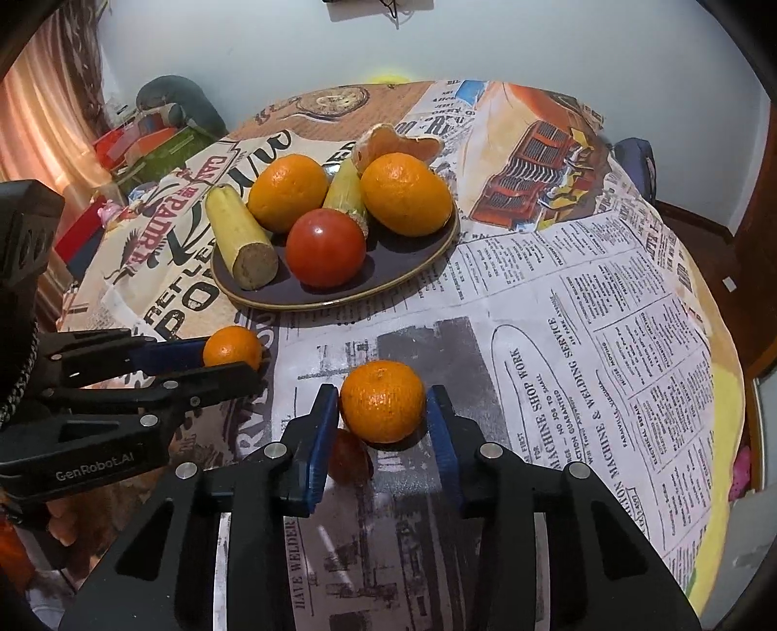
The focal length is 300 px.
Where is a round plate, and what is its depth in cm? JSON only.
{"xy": [395, 257], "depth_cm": 19.7}
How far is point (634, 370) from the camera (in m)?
0.122
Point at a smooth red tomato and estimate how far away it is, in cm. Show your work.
Position in the image: (325, 241)
Opposite edges: (325, 208), (325, 288)
Apparent span = 288 − 208 = 80 px
Real span ≈ 4.7 cm
Depth = focal length × real span ÷ apparent span = 300 × 4.7 ÷ 80 = 17.6 cm
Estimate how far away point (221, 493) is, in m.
0.061
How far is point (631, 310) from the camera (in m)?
0.142
